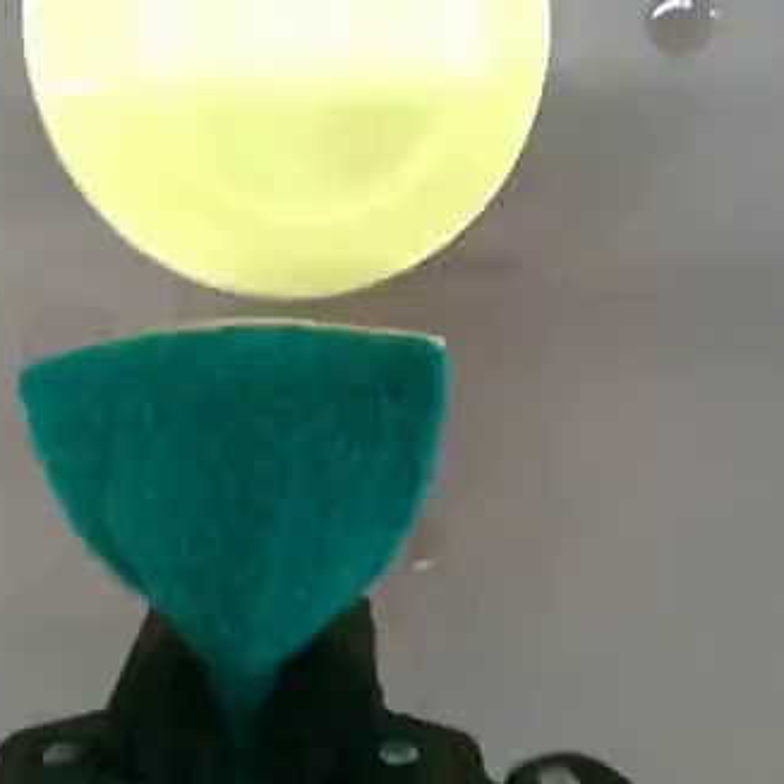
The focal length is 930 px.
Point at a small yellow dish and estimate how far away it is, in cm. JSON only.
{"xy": [288, 20], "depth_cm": 24.4}
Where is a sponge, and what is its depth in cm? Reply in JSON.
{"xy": [240, 463], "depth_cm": 13.2}
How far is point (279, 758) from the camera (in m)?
0.109
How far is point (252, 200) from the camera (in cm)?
25.4
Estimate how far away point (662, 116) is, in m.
0.247
